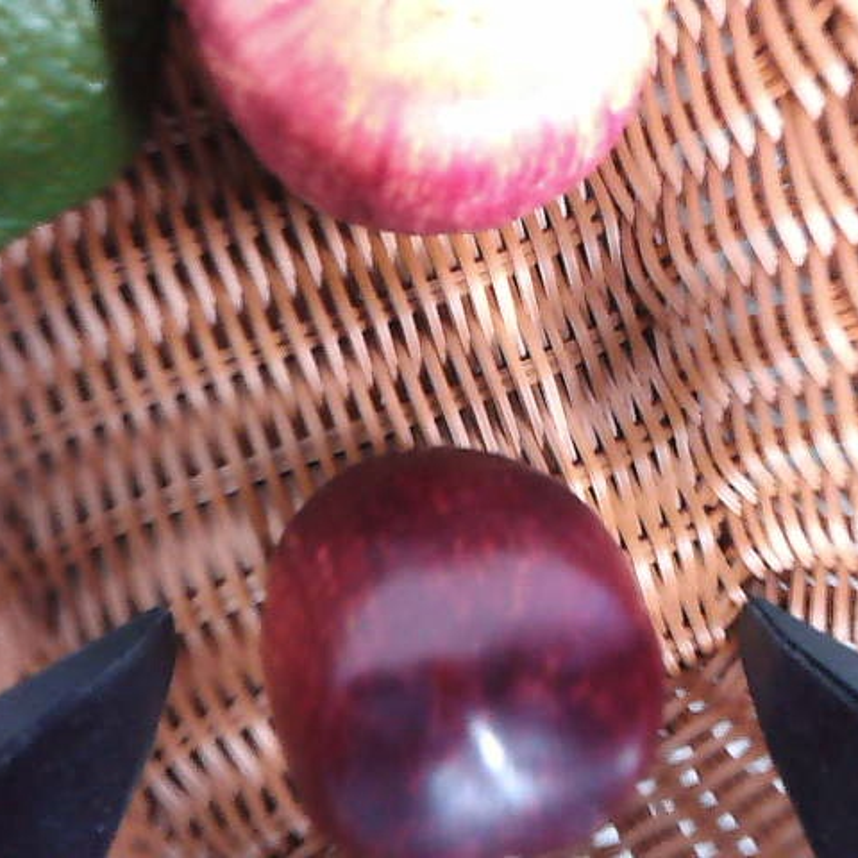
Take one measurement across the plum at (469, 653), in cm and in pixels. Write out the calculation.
Real span ≈ 5.8 cm
Opposite edges: (261, 653), (660, 653)
Span in pixels = 660 − 261 = 399 px
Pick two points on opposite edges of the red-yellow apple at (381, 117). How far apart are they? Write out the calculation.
Real span ≈ 5.4 cm
Opposite edges: (231, 117), (628, 117)
Span in pixels = 628 − 231 = 397 px
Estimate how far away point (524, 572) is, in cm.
11.1
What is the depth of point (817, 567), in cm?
15.8
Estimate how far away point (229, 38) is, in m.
0.102
